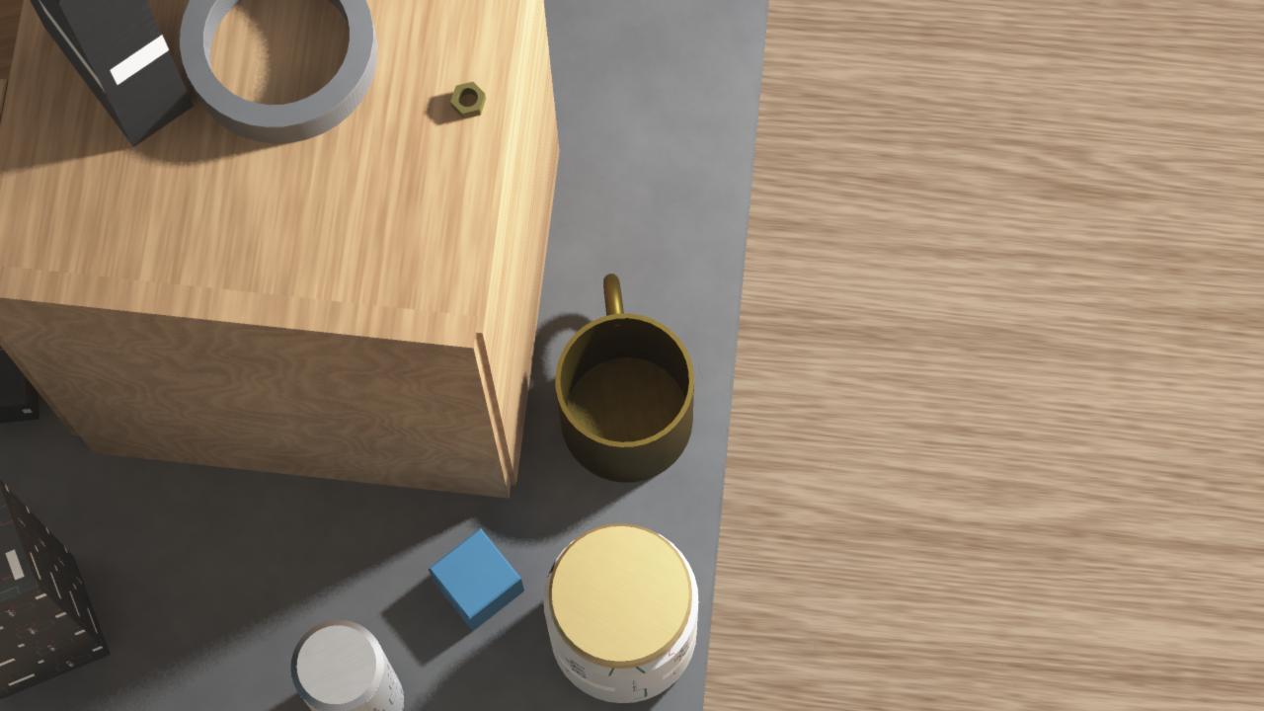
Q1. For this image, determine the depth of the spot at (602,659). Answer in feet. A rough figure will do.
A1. 5 ft from the camera.

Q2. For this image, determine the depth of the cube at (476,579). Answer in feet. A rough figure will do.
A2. 6 ft from the camera.

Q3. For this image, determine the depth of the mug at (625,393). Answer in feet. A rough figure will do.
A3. 6 ft from the camera.

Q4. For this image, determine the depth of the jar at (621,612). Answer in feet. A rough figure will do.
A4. 5 ft from the camera.

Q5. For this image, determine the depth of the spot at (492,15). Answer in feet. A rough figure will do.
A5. 5 ft from the camera.

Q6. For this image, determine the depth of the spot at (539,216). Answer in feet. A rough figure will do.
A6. 6 ft from the camera.

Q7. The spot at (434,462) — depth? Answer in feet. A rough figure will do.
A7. The depth is 6 ft.

